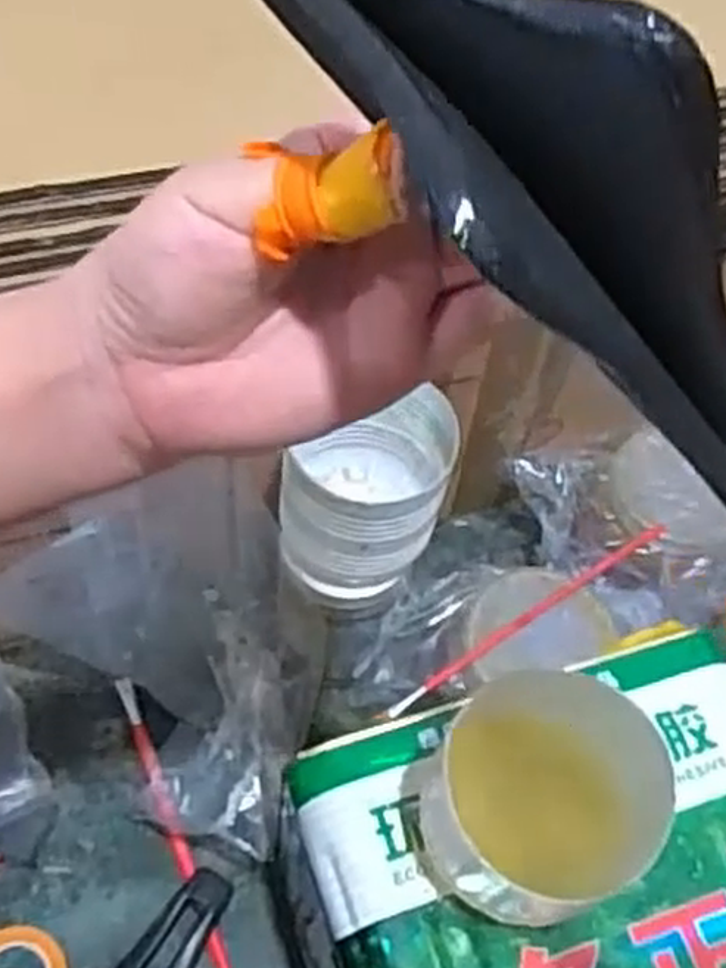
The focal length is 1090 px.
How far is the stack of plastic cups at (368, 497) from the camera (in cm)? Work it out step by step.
Opposite edges: (441, 390), (311, 596)
Real size: about 14.3 cm
Apparent size = sqrt((441 - 311)^2 + (596 - 390)^2) = 244 px
Depth = focal length * real size / apparent size = 1090 * 14.3 / 244 = 63.9 cm
